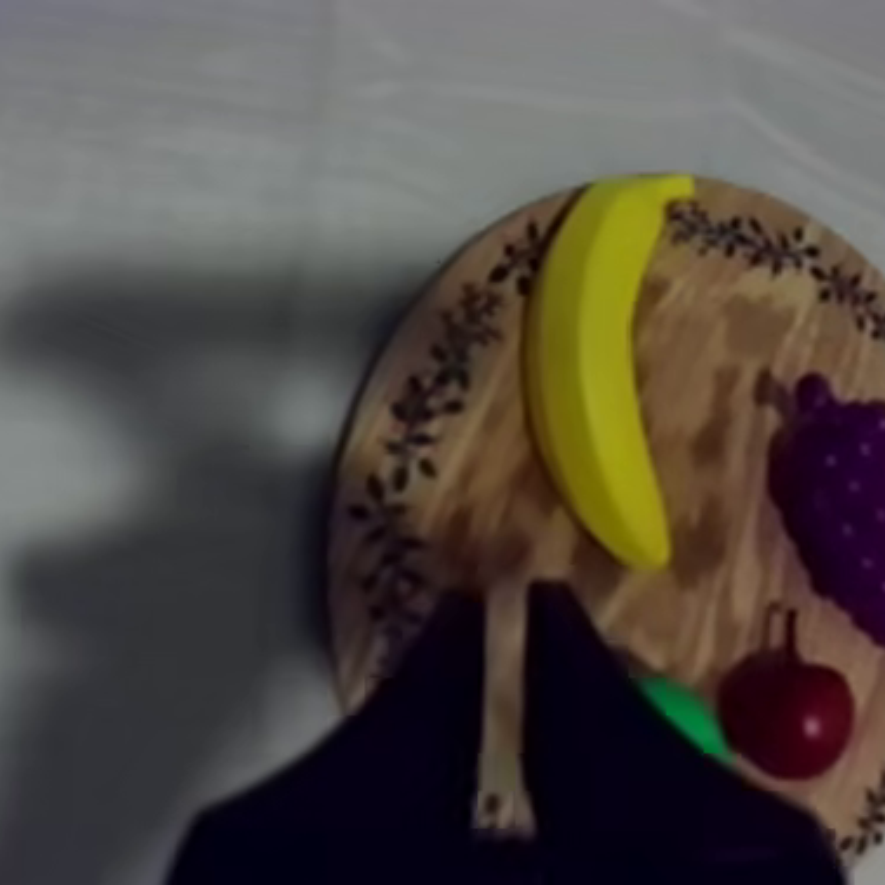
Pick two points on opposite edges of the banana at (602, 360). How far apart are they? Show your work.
Real span ≈ 12.2 cm
Opposite edges: (591, 532), (614, 179)
Apparent span = √((614 − 591)² + (532 − 179)²) = 354 px
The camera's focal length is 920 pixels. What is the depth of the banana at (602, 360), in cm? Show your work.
Distance from the camera = focal length × real span / apparent span = 920 × 12.2 / 354 = 31.7 cm
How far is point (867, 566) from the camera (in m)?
0.330
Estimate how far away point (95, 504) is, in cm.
26.2
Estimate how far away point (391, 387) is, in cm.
29.3
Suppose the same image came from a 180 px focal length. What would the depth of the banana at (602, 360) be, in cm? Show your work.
Distance from the camera = focal length × real span / apparent span = 180 × 12.2 / 354 = 6.2 cm
